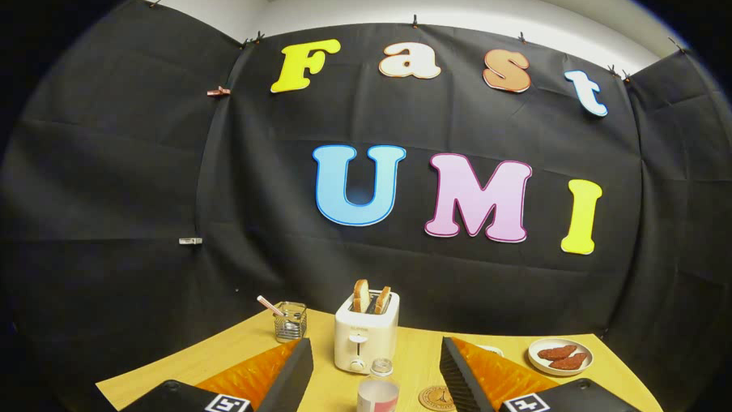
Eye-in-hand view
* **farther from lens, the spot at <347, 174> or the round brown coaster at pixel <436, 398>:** the spot at <347, 174>
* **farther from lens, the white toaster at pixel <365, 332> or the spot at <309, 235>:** the spot at <309, 235>
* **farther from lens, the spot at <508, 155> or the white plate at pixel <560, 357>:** the spot at <508, 155>
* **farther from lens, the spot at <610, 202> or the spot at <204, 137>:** the spot at <204, 137>
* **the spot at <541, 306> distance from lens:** 72.7 centimetres
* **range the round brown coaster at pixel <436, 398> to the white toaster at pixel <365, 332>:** 21.2 centimetres
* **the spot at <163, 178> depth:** 77.8 centimetres
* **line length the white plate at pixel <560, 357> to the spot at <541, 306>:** 31.7 centimetres
